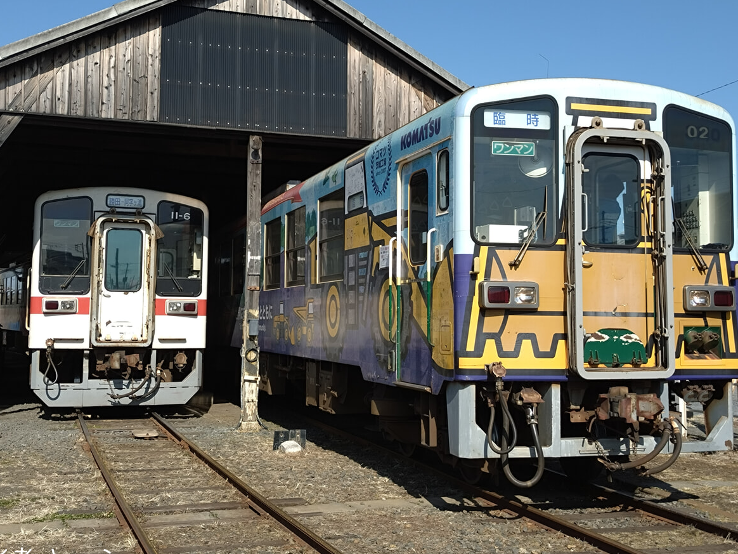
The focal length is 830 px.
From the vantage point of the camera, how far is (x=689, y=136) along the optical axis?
21.8ft

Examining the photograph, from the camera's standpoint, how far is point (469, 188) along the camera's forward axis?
6.21m

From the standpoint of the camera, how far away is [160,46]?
11.8m

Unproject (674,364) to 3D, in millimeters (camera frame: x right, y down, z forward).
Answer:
(2279, 653, 6199)

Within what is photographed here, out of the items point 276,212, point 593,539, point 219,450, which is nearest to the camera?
point 593,539

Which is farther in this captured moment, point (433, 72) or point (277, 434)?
point (433, 72)

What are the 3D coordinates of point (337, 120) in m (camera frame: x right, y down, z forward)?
(-0.48, -2.37, 12.53)

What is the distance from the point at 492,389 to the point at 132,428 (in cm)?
729

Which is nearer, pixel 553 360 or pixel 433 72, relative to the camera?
pixel 553 360

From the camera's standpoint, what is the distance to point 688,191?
260 inches

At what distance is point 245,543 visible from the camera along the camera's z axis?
226 inches

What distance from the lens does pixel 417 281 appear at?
6.93 meters

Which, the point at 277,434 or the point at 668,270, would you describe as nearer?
the point at 668,270

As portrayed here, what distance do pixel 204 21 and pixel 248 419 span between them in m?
5.77

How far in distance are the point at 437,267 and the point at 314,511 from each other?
2.19 metres

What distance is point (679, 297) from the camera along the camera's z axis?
6.42 m

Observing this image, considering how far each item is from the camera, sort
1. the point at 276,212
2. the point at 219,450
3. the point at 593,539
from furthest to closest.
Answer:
the point at 276,212, the point at 219,450, the point at 593,539

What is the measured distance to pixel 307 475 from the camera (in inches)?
322

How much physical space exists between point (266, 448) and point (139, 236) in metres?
4.45

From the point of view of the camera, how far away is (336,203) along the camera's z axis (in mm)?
9271

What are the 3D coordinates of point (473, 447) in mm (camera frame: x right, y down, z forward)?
(763, 1247, 6079)

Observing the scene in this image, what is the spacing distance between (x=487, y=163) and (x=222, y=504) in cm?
354

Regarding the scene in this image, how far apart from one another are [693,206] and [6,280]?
67.3ft
